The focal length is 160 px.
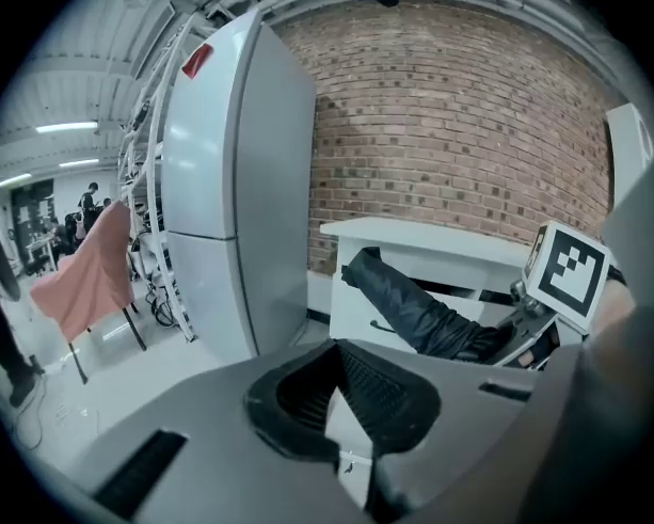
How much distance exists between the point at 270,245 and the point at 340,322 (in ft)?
1.39

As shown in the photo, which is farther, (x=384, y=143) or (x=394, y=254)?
(x=384, y=143)

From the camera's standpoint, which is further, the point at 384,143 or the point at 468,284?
the point at 384,143

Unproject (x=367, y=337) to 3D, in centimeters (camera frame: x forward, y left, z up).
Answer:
(34.0, -9.1, -17.3)

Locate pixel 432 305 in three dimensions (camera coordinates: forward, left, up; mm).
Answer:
(162, -121, -51)

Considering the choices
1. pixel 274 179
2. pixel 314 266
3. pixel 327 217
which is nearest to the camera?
pixel 274 179

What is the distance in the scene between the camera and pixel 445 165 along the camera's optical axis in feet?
1.99

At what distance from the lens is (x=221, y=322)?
578mm

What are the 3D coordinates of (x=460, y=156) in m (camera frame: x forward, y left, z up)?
(0.559, -0.647, 0.517)

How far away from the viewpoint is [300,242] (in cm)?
86.2

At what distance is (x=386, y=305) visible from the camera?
19.9 centimetres

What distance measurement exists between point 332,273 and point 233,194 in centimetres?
72.6

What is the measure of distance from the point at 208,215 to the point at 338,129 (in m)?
0.79

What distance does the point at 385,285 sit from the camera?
0.20m

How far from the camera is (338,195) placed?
857 mm

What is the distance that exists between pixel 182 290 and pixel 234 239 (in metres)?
0.55

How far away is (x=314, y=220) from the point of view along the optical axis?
0.96 m

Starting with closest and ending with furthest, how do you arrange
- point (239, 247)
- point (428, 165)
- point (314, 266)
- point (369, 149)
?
point (239, 247) < point (428, 165) < point (369, 149) < point (314, 266)

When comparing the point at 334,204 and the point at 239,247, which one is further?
the point at 334,204

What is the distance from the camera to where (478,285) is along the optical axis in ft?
0.84

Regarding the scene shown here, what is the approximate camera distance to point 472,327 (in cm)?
12.6

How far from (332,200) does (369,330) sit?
0.75 m

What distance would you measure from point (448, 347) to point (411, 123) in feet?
3.15
